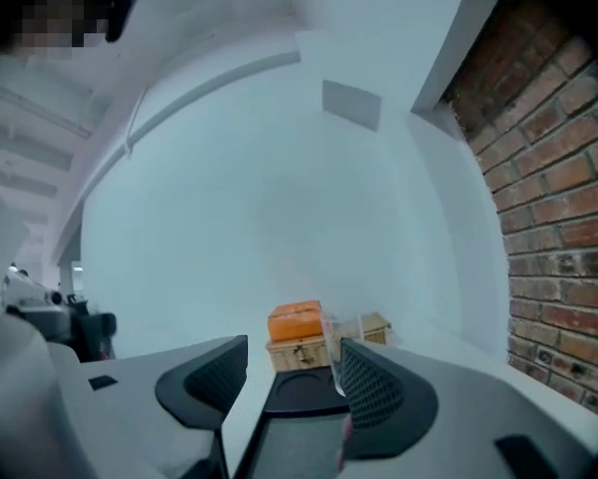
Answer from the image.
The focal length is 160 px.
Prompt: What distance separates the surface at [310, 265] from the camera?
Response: I'd estimate 49.8 centimeters.

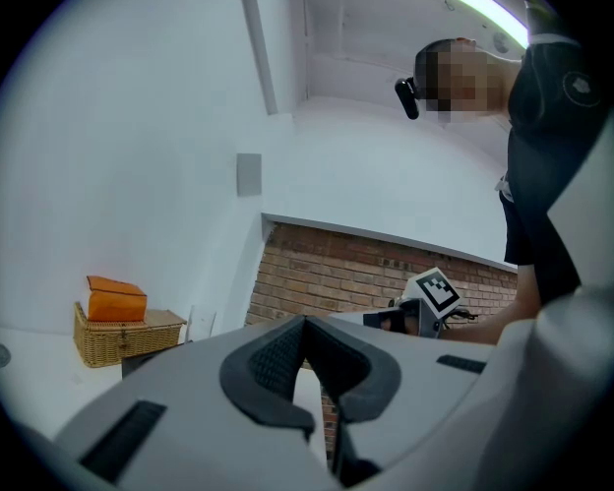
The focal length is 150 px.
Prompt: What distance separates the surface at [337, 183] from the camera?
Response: I'd estimate 82.5 centimeters.

